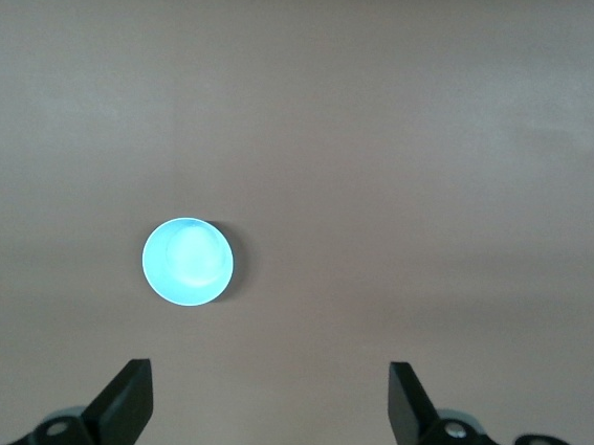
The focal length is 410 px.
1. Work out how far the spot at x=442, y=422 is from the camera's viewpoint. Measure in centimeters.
About 10.8 centimeters from the camera.
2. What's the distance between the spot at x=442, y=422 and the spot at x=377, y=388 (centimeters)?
Straight line: 53.4 centimeters.
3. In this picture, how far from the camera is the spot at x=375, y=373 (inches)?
It's 23.5 inches away.
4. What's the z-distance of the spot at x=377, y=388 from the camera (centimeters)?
60.0 centimeters, roughly.
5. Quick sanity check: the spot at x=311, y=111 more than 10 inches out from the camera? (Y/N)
Y
